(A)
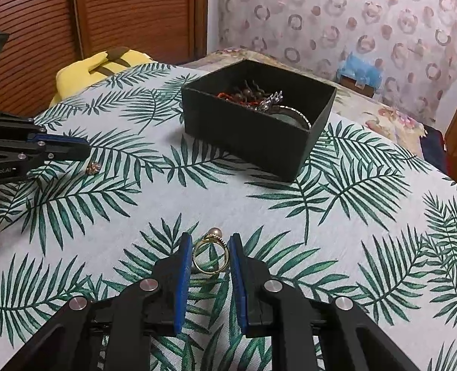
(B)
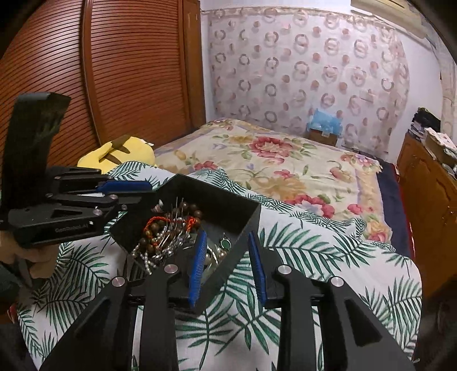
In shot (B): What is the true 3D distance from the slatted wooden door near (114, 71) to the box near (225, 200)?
roughly 954 mm
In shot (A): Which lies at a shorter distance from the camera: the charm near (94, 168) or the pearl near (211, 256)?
the pearl
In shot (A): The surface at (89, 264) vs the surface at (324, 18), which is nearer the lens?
The surface at (89, 264), I think.
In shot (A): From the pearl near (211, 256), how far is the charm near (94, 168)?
I'd say 148 mm.
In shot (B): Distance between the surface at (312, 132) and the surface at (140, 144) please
Roughly 1540 mm in a straight line.
